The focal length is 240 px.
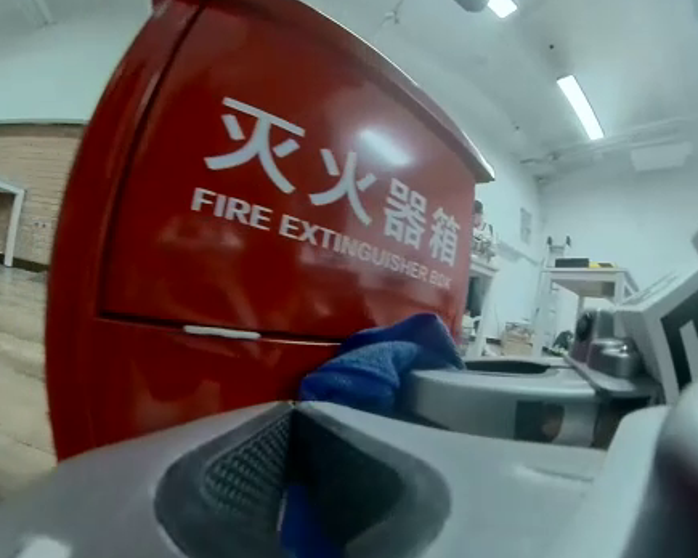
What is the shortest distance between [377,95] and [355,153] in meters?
0.059

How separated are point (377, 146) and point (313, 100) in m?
0.056

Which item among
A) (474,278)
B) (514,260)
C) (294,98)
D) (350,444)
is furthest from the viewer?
(514,260)

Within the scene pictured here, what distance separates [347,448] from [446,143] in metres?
0.255

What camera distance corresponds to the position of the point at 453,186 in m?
0.227

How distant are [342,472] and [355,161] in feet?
0.546

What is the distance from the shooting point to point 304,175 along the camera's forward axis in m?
0.132

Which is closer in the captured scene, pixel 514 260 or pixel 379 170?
pixel 379 170

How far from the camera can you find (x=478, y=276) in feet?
6.314

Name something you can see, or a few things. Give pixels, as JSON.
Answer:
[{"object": "box", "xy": [257, 241]}]

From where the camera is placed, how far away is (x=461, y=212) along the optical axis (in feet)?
0.782

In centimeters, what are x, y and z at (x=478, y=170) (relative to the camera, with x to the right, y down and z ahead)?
(14.7, -11.8, 25.3)

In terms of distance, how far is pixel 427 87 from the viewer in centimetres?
265.3

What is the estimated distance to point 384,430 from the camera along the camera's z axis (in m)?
0.076

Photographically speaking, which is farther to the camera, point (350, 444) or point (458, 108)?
point (458, 108)

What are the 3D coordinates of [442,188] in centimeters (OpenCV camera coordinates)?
(8.6, -8.1, 21.5)

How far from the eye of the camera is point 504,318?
3505mm

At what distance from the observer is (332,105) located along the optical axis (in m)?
0.140
